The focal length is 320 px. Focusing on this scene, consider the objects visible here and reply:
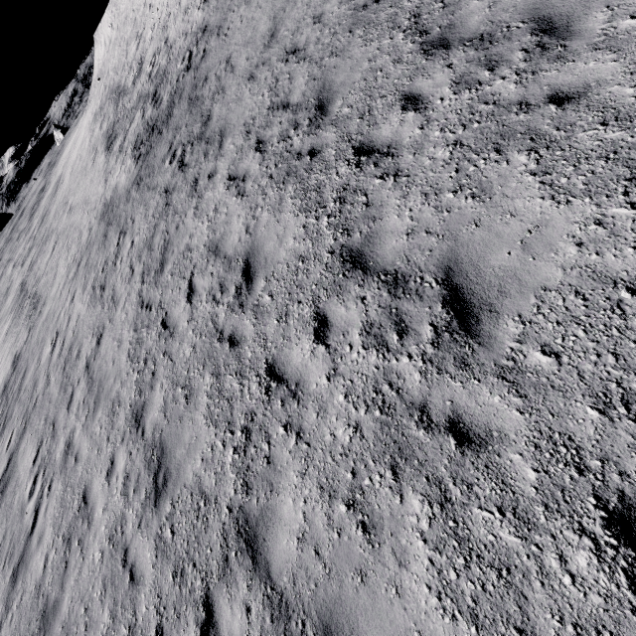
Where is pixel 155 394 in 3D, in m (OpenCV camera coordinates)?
(-3.47, 1.62, 6.80)

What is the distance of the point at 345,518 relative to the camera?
11.7 ft

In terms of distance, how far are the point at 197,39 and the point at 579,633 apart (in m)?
22.9

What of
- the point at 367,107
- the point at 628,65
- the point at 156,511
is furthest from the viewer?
the point at 367,107

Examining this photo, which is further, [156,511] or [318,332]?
[156,511]

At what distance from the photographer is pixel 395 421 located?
361cm

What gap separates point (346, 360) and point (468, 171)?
2981mm

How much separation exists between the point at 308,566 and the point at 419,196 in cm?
490

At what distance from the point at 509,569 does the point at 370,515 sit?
4.22 ft

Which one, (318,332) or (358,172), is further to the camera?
(358,172)

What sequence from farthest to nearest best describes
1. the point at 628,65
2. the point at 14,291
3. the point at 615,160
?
the point at 14,291, the point at 628,65, the point at 615,160

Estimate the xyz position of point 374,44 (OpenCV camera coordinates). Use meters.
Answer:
(1.17, -5.70, 6.62)

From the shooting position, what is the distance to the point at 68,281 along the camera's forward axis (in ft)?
50.1

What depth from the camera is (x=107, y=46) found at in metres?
43.1

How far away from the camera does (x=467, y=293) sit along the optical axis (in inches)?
144

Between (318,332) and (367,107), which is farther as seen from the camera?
(367,107)

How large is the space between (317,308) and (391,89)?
4.28 metres

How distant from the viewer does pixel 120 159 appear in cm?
1753

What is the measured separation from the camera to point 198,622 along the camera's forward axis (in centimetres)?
419

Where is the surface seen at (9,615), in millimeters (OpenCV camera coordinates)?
(-7004, 6756, 7219)

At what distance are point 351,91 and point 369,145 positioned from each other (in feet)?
6.05

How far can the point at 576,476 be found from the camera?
2598mm

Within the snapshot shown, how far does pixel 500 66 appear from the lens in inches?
178
